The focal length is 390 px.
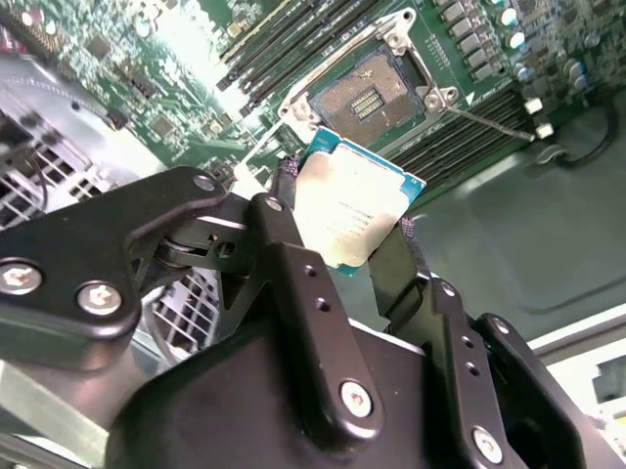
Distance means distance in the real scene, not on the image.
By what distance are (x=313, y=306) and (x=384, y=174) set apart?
78 mm

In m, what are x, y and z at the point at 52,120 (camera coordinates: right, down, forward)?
(-0.192, -0.083, 0.282)

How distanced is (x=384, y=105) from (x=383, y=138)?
23mm

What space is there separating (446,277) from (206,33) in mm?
209

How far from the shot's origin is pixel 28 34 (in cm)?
23.4

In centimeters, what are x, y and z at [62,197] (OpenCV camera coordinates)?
(-17.8, -2.5, 27.3)

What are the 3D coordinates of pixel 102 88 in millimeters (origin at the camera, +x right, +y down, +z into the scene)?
(-139, -96, 254)

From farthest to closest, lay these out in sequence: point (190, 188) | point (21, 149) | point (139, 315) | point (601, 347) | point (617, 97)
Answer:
point (617, 97) → point (21, 149) → point (601, 347) → point (190, 188) → point (139, 315)

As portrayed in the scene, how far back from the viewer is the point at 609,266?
0.590ft

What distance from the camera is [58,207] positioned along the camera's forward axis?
0.266 meters

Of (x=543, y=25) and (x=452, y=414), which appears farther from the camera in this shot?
(x=543, y=25)

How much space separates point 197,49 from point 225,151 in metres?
0.069

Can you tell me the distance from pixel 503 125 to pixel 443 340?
0.708 ft

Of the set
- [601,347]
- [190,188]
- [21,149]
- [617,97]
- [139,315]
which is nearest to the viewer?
[139,315]

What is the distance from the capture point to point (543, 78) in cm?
23.9

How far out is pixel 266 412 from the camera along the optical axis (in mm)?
60

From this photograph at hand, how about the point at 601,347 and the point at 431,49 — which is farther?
the point at 431,49

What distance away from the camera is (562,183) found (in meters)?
0.231

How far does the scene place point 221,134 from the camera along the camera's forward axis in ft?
0.889

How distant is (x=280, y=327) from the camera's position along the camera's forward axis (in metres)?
0.077

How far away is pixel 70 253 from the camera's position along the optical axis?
6.6cm

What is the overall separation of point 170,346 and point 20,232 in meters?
0.240
